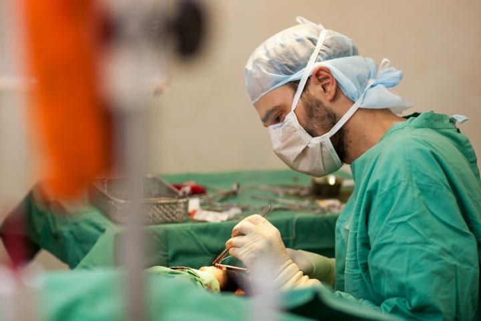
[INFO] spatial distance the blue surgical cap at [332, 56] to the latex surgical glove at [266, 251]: 0.39 meters
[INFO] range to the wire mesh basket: 1.84 meters
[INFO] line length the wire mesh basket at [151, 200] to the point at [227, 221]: 0.17 meters
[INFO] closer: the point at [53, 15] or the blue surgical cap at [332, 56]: The point at [53, 15]
